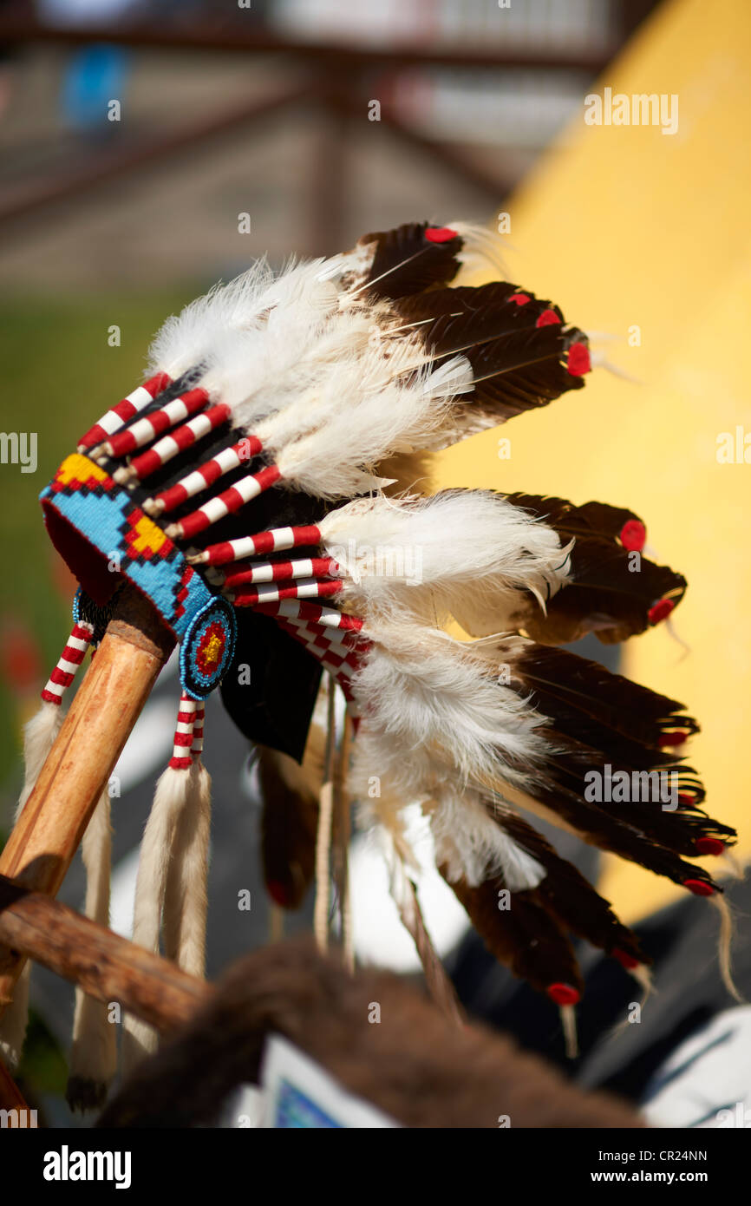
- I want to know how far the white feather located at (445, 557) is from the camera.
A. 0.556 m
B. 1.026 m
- B
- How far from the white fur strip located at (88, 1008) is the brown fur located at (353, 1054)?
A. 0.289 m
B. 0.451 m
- A
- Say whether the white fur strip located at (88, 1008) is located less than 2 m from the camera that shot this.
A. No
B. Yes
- B
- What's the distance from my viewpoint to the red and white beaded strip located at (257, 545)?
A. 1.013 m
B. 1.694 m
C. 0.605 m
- A
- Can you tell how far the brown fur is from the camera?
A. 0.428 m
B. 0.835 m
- B
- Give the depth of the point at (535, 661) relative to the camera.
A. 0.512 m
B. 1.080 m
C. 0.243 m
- B
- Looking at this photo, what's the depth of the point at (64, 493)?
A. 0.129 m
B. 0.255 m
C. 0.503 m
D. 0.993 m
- D
